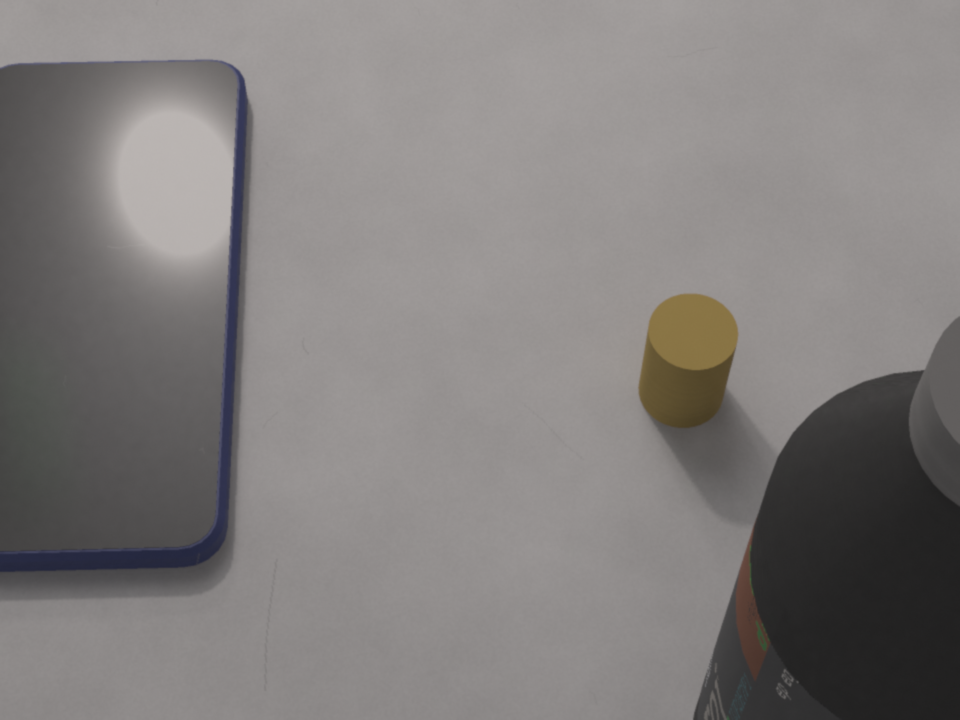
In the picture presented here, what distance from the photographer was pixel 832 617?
273 millimetres

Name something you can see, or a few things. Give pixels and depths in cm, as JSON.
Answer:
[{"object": "cap", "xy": [687, 360], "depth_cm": 39.8}]

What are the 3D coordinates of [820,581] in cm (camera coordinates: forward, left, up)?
(27.4, -5.2, -3.4)

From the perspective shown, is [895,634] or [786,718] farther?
[786,718]

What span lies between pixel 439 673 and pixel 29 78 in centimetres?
19.3

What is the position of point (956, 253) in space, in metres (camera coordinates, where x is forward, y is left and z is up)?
(0.446, -0.119, 0.027)

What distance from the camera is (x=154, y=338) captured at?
422 millimetres

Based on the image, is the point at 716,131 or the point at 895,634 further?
the point at 716,131

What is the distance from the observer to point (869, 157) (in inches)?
18.17

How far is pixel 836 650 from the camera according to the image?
274mm

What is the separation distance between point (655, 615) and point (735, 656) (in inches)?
3.08

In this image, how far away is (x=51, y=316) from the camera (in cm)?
42.5

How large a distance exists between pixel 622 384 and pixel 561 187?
6.0 cm

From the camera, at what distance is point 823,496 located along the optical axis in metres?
0.28

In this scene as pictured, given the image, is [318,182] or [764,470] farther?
[318,182]

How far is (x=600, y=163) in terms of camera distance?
1.509 feet

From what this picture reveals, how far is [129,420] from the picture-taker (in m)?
0.41

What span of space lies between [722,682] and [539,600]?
0.238 feet
